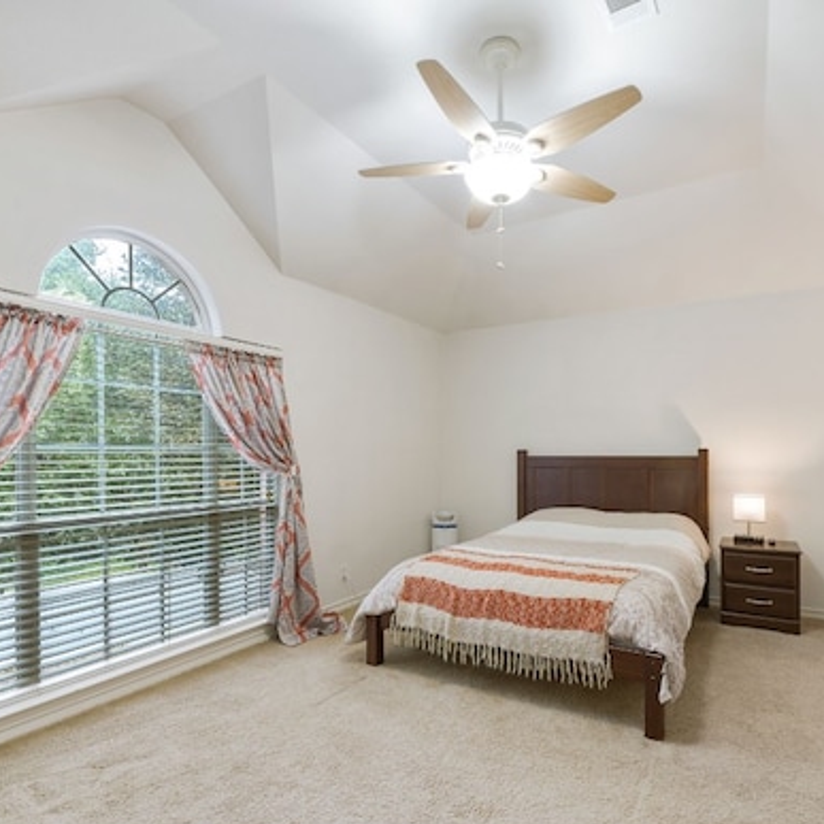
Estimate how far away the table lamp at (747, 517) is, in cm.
378.7
